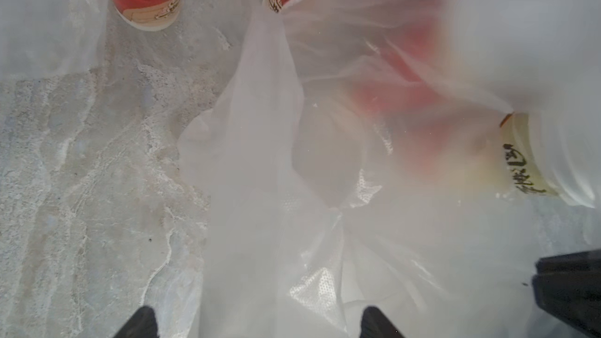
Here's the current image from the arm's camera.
(1) How far away from the fingertips is the plastic carrier bag at (374, 232)?
a: 14.3 centimetres b: 26.3 centimetres c: 7.8 centimetres
Solution: b
